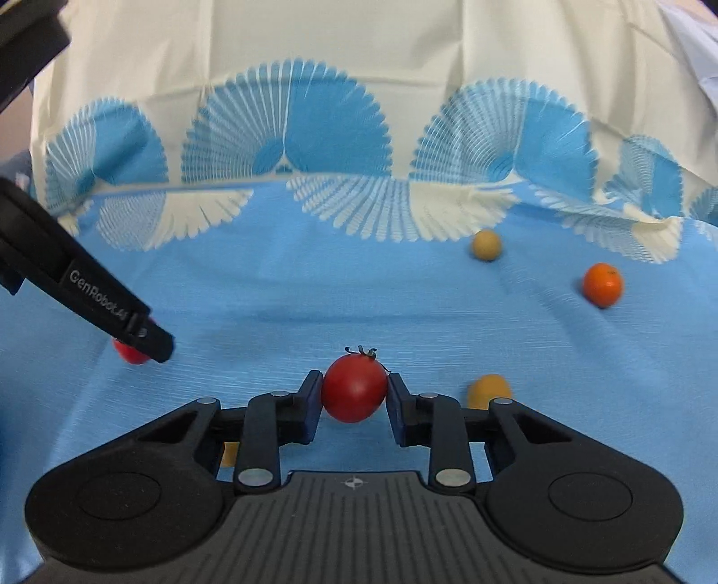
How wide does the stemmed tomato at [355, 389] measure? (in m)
roughly 0.024 m

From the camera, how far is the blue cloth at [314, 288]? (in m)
roughly 0.244 m

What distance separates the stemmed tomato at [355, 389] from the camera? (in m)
roughly 0.121 m

